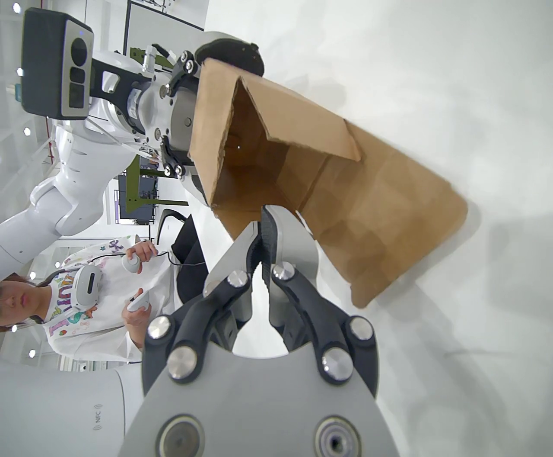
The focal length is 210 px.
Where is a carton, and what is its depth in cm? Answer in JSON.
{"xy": [380, 204], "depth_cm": 12.0}
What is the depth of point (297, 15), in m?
0.186
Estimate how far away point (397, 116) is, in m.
0.115
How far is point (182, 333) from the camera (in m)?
0.061
